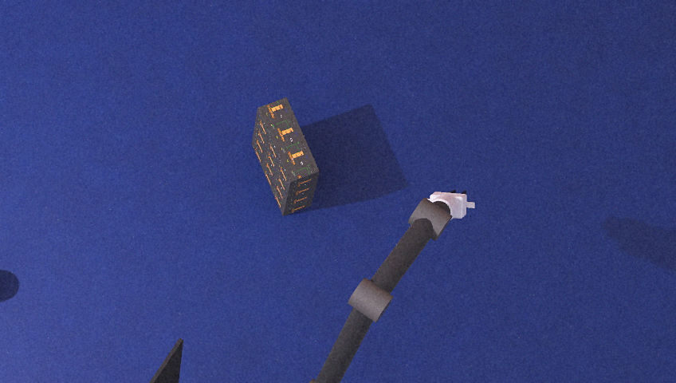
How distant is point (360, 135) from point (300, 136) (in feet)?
0.853

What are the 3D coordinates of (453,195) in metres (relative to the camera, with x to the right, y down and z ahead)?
(0.214, 0.007, 4.469)

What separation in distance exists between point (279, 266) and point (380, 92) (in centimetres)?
43.3

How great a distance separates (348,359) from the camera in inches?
171.16

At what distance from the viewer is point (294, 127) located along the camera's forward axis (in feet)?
15.307

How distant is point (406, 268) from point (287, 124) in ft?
1.741

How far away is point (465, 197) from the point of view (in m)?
4.476

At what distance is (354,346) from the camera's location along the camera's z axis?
4310mm

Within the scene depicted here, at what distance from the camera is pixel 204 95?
4.889 meters

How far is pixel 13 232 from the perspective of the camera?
187.19 inches

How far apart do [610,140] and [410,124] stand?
41.2 centimetres

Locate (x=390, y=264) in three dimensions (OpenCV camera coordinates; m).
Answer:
(0.092, 0.129, 4.246)

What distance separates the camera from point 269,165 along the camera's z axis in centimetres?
476.1

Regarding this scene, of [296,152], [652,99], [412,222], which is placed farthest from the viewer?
[652,99]

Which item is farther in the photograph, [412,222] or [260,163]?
[260,163]

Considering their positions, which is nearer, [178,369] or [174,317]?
[178,369]

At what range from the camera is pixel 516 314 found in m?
4.794
